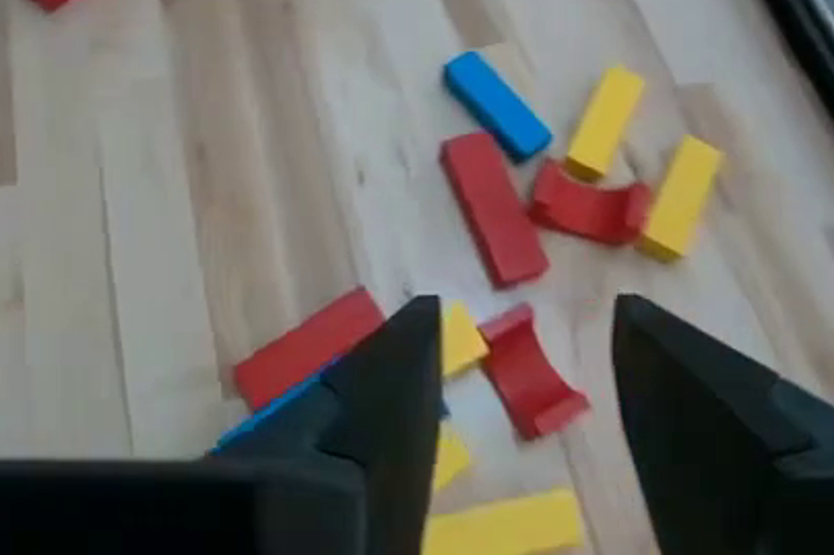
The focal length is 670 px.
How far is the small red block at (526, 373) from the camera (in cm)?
33.5
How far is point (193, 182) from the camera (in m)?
0.372
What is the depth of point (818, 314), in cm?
38.3
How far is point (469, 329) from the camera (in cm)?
32.8
